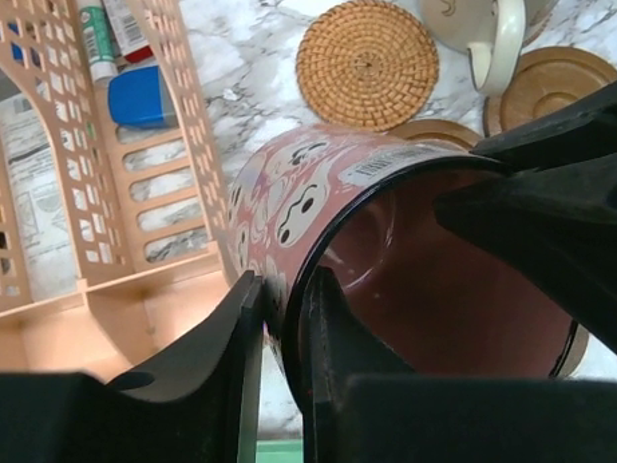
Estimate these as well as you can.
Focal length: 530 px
### distance from camera to the surface at [253, 261] in centimeters? Use a full sentence.
Along the camera's viewing axis, the surface at [253, 261] is 16.0 centimeters out.

### Give an estimate of the distance between the surface at [303, 283] and the surface at [491, 225]. (in centimeters) Use a full sentence.
The estimated distance from the surface at [491, 225] to the surface at [303, 283] is 5.6 centimeters.

### what is the distance from camera to the surface at [32, 315] minus the distance to the surface at [511, 256]
(in centimeters) Use a full sentence.
The difference in camera distance, the surface at [32, 315] minus the surface at [511, 256], is 20.1 centimeters.

### What is the Euclidean distance between the surface at [526, 46] and the surface at [32, 315] in centimeters? Use a full sentence.
The distance from the surface at [526, 46] to the surface at [32, 315] is 40.0 centimeters.

### Camera-to-surface at [491, 225] range in centimeters? Use a full sentence.
The picture puts the surface at [491, 225] at a depth of 13.9 centimeters.

### the depth at the surface at [526, 46] in centimeters? Use a full sentence.
From where the picture was taken, the surface at [526, 46] is about 39.3 centimeters away.

### I want to know how far the surface at [303, 283] is from the camera. (in centimeters) Use a full sentence.
The scene depth at the surface at [303, 283] is 11.9 centimeters.

### Tell me the distance between the camera and the surface at [303, 352]. (in centimeters) Use a full sentence.
The picture puts the surface at [303, 352] at a depth of 12.5 centimeters.

